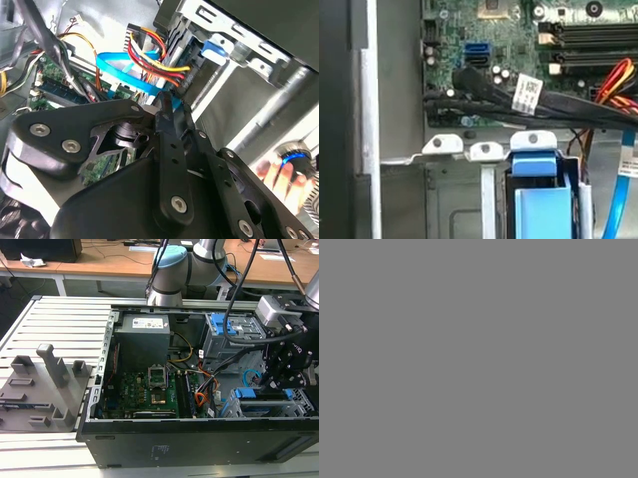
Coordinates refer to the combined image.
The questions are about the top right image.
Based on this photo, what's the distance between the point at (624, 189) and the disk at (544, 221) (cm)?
Around 11cm.
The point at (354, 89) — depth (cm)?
I'd say 16cm.
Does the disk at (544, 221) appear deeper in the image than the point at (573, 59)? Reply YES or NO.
NO
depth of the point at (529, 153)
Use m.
Roughly 0.17m from the viewpoint.
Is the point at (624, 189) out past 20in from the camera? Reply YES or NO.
NO
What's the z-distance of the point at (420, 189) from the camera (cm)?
About 31cm from the camera.
